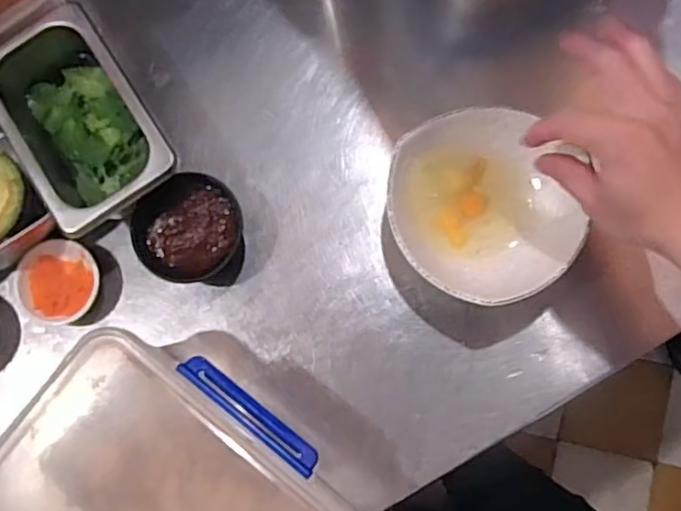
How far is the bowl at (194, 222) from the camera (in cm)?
51.4
